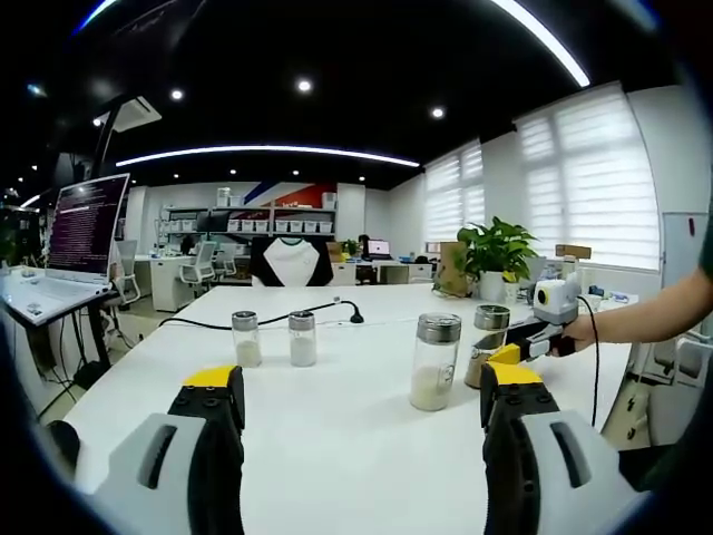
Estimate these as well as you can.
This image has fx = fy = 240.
How far does the camera sit from the surface at (378,441)? Use m. Round it. Tell me briefly.

Somewhere near 0.20 m.

Depth of the surface at (553,162) from the viewer? Use m. Round it. Tell me briefly.

Roughly 1.71 m from the viewpoint.

Tell me how far into the scene the surface at (218,320) sits, measured from the camera. Use m. Round it. Tell me briefly.

0.53 m.

How far off is the surface at (482,299) from whoever took this picture? Use m. Round it. Tell me briefly.

It's about 0.92 m away.

Guess how far the surface at (443,219) is from the lens. Use m. Round it. Tell me briefly.

The depth is 3.76 m.

